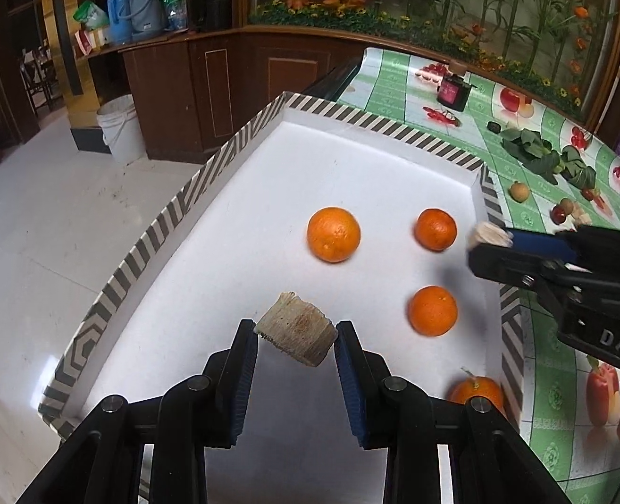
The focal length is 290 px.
Question: what is distance of the white bucket near (121, 127) to the camera
Roughly is fine.
Answer: about 132 centimetres

Question: does the spot at pixel (499, 263) sit further than 7.5 centimetres away from the lens
Answer: yep

Question: Compute the depth of the white tray near (213, 174) in camera coordinates. Roughly is fine.
Answer: about 19 centimetres

Question: Now find how far the white tray near (213, 174) is from the white bucket near (121, 127). Roughly is fine.
Answer: about 166 centimetres

